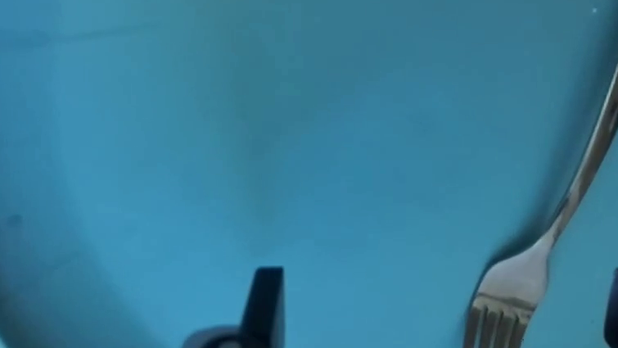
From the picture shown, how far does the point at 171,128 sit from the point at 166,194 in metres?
0.018

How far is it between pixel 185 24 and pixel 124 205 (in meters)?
0.051

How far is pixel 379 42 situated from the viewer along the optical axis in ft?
0.575

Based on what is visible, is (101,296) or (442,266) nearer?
(101,296)

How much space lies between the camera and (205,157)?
16.9 centimetres

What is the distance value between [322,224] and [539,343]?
88 mm

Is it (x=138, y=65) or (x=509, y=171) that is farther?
(x=509, y=171)

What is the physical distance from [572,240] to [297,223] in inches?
3.68

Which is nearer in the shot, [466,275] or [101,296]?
[101,296]

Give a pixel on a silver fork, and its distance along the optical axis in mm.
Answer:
[606,122], 188 mm

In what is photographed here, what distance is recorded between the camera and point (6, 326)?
0.152 metres

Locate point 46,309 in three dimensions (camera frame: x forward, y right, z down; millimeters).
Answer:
(160, -70, 36)

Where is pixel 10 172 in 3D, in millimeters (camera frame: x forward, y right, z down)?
(155, -75, 0)

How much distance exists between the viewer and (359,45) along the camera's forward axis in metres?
0.174

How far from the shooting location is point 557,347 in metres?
0.200

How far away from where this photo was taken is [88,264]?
165 millimetres

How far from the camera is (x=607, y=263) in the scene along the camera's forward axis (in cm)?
20.0

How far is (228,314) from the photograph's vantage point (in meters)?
0.177
